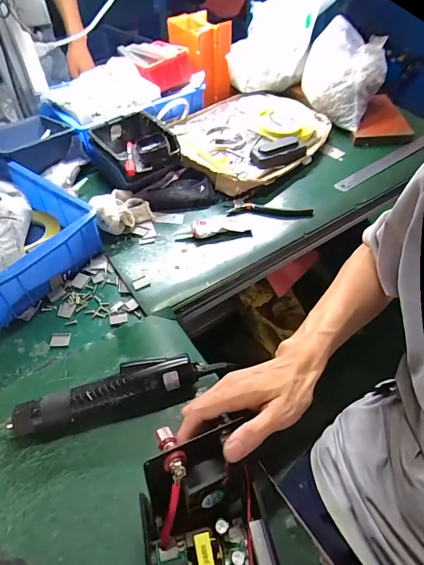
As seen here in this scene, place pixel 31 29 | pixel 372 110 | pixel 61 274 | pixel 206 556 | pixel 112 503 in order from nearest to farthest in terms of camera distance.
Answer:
pixel 206 556 < pixel 112 503 < pixel 61 274 < pixel 31 29 < pixel 372 110

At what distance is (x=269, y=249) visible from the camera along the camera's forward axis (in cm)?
57.1

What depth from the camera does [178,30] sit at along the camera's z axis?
2.303ft

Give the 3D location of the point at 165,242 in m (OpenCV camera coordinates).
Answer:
(-0.075, -0.064, 0.593)

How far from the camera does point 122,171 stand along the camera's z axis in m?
0.610

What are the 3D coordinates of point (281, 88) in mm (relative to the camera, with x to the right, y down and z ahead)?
(153, -426, 810)

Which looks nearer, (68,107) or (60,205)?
(60,205)

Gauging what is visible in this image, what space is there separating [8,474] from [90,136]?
525mm

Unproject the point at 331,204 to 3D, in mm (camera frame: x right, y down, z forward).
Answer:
(199, -130, 616)

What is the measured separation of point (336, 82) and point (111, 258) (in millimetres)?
547

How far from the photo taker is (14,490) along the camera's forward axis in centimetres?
36.9

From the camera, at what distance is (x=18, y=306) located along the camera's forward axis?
0.495 m

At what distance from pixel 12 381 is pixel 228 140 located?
55.2cm

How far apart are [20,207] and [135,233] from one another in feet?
0.567

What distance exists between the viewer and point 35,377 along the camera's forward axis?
450 mm

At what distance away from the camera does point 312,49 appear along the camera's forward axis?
0.737 metres

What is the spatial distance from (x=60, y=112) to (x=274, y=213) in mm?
440

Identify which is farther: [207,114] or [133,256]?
[207,114]

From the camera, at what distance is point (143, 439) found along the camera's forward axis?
1.302 ft

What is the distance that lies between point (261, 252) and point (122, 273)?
0.214m

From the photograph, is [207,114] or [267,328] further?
[267,328]

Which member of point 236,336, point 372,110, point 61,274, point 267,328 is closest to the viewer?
point 61,274

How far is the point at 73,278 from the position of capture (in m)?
0.546
